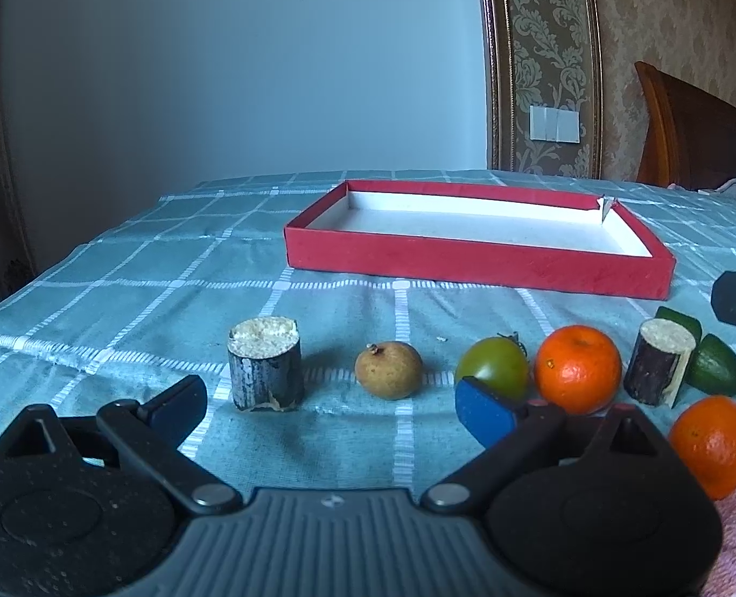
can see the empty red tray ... Yes.
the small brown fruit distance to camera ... 7 in.
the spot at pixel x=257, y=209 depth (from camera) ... 19 in.
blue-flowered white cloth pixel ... Not in this picture.
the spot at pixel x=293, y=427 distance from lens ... 6 in.
